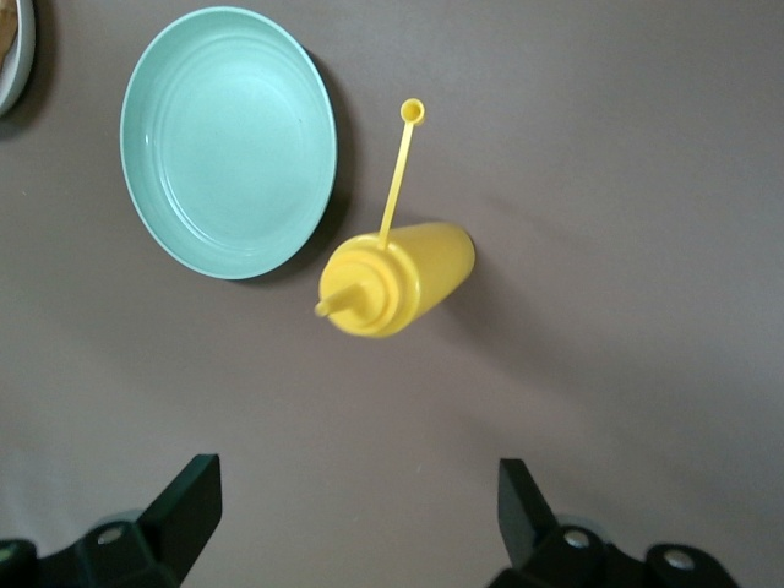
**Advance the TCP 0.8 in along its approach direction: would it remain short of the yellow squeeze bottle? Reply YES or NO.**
YES

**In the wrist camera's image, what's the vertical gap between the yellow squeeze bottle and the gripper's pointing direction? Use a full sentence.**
On the wrist cam picture, the yellow squeeze bottle is away from where the fingers aim, vertically, by 2.5 in up.

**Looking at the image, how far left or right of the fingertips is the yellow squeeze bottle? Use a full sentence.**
The lateral shift required before the jaws line up with the yellow squeeze bottle is 0.4 in right.

